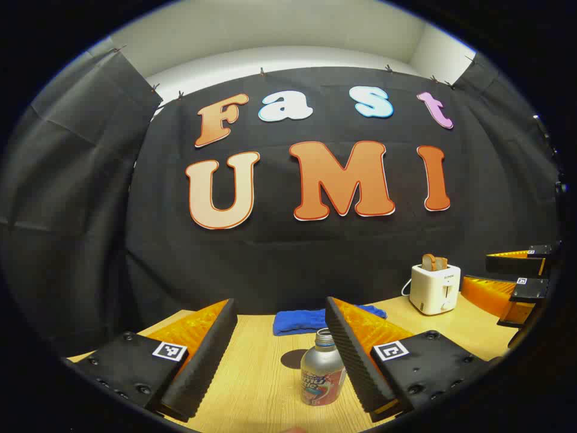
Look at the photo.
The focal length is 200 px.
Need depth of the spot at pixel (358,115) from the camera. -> 66.3 cm
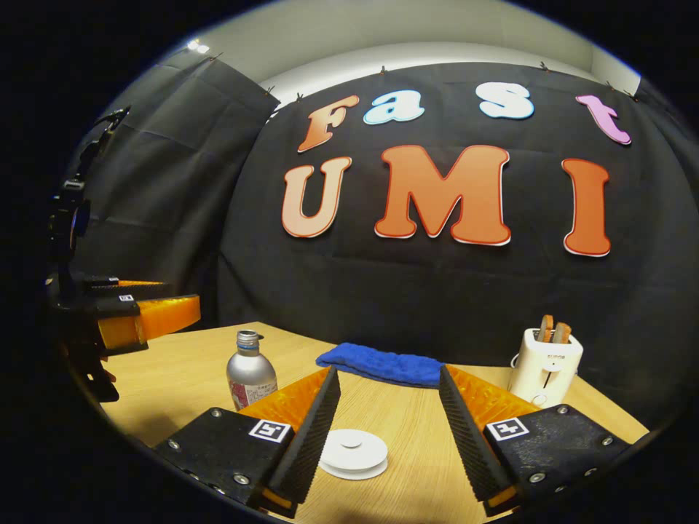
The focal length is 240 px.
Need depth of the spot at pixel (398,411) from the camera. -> 34.6 cm
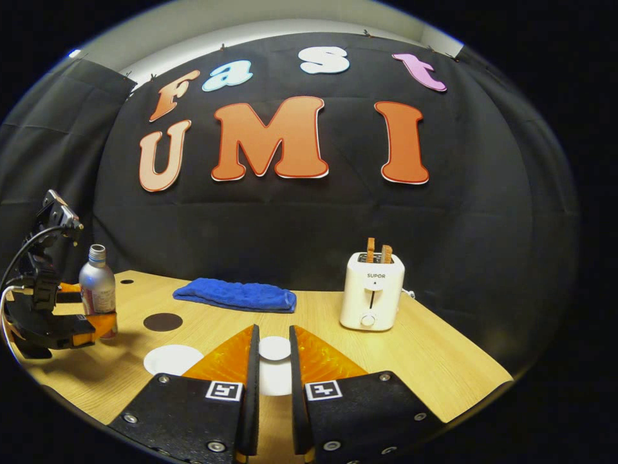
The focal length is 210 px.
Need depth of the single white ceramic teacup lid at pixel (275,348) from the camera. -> 11.0 cm
